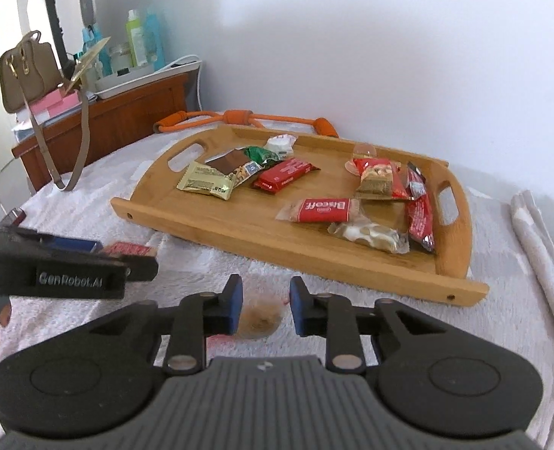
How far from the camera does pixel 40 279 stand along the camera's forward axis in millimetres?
86

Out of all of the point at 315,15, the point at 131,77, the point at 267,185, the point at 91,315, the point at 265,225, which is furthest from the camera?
the point at 131,77

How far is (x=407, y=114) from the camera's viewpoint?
412mm

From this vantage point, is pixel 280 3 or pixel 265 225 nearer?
pixel 265 225

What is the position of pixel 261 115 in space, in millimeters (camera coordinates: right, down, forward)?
(-31, -221, 545)

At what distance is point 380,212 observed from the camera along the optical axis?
11.23 inches

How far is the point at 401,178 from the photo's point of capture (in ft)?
1.100

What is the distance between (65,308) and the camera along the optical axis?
20.8 cm

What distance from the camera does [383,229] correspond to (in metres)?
0.240

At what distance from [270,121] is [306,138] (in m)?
0.175

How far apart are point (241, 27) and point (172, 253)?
54.0cm

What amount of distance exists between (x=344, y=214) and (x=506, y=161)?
1.047 ft

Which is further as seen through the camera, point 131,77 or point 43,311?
point 131,77

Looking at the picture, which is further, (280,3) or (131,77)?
(131,77)

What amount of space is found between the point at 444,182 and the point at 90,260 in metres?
0.356

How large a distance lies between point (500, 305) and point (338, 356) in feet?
0.777

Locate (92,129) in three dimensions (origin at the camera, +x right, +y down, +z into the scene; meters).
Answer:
(-0.406, -0.208, 0.503)

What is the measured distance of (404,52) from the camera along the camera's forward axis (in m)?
0.354

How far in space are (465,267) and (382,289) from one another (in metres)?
0.076

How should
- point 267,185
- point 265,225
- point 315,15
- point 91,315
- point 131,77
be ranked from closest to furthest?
point 91,315, point 265,225, point 267,185, point 315,15, point 131,77

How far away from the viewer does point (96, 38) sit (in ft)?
1.914

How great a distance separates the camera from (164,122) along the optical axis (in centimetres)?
57.9

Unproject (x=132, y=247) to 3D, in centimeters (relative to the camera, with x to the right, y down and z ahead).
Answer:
(-11.8, 1.9, 21.1)
